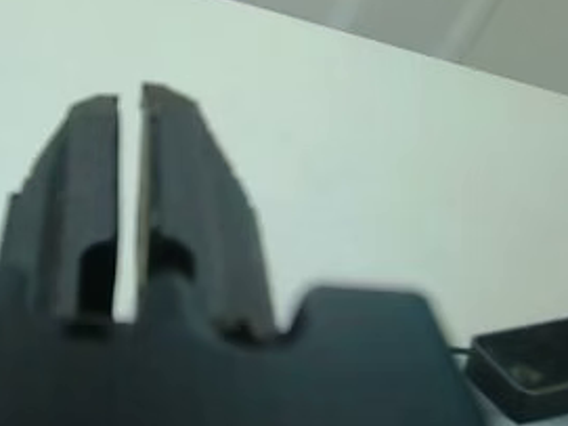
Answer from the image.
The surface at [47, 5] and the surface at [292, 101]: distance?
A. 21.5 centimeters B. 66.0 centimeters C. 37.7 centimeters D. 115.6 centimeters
A. 21.5 centimeters
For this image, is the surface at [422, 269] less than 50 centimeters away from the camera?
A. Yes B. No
A. Yes
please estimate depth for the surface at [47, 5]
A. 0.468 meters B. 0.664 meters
A. 0.468 meters
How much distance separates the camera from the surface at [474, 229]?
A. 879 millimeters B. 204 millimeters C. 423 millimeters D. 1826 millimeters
C. 423 millimeters
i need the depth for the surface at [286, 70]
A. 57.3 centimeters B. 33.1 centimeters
A. 57.3 centimeters
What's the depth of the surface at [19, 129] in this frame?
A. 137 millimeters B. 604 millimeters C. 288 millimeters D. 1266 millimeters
C. 288 millimeters
